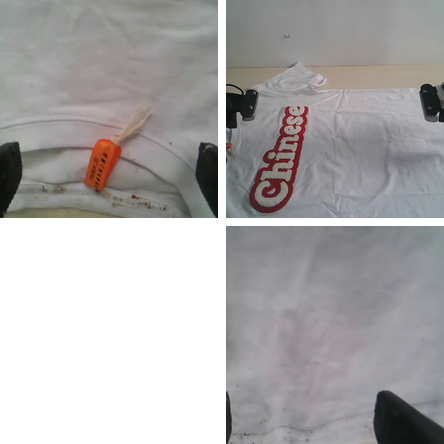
Project the fingertip-to-hem @ (x=292, y=433) vector onto the approach axis: how long is it?
0.032 meters.
Is the hem @ (x=292, y=433) left or right of the gripper, and by how much?
Left by 0.007 meters.
